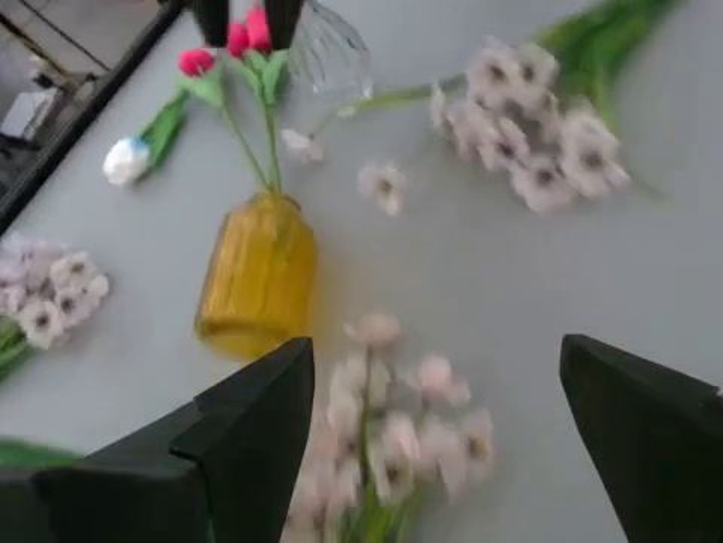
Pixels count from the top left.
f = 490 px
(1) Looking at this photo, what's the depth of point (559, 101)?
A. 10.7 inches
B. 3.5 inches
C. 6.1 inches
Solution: A. 10.7 inches
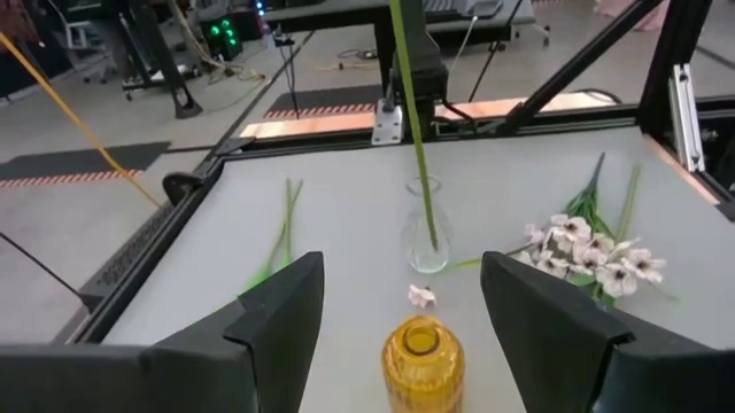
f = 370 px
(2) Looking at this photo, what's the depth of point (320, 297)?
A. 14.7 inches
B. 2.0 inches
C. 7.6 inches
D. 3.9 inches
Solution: D. 3.9 inches
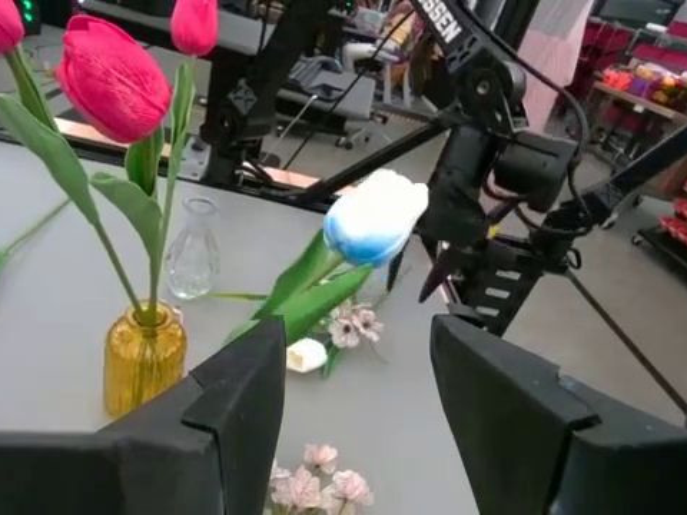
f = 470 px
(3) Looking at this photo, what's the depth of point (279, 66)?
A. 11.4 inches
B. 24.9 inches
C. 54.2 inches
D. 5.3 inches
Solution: B. 24.9 inches
